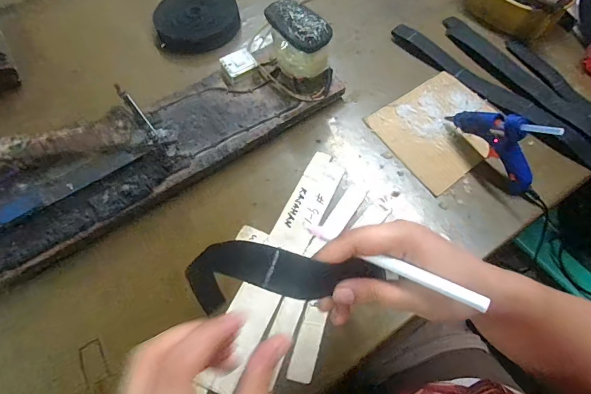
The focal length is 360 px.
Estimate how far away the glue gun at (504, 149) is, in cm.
46.7
